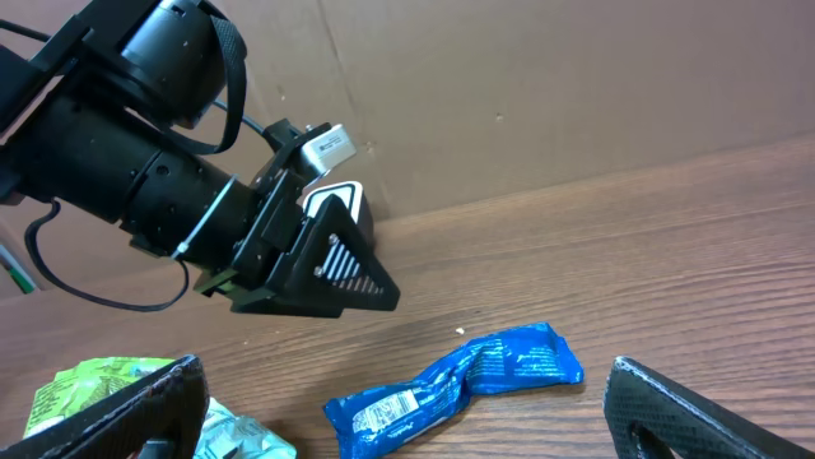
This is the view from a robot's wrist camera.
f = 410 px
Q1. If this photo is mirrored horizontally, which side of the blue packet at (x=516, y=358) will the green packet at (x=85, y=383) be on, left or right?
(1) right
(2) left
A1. (1) right

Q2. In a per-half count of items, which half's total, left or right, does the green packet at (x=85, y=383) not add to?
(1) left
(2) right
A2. (2) right

